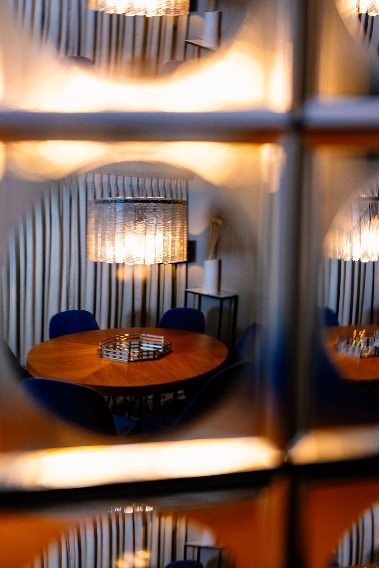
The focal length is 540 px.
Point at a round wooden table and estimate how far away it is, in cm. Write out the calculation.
Pixel: (125, 375)
Edges: (26, 364), (226, 356)
Span in pixels = √((226 − 26)² + (364 − 356)²) = 200 px
Physical span ≈ 142.7 cm
Distance from the camera = focal length × physical span ÷ span in pixels = 540 × 142.7 ÷ 200 = 385.3 cm
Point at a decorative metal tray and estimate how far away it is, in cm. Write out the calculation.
Pixel: (134, 347)
Edges: (100, 349), (170, 346)
Span in pixels = √((170 − 100)² + (349 − 346)²) = 70 px
Physical span ≈ 56.2 cm
Distance from the camera = focal length × physical span ÷ span in pixels = 540 × 56.2 ÷ 70 = 433.5 cm
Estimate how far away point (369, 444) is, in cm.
187.2
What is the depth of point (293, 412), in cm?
182.3
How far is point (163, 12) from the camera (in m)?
1.81
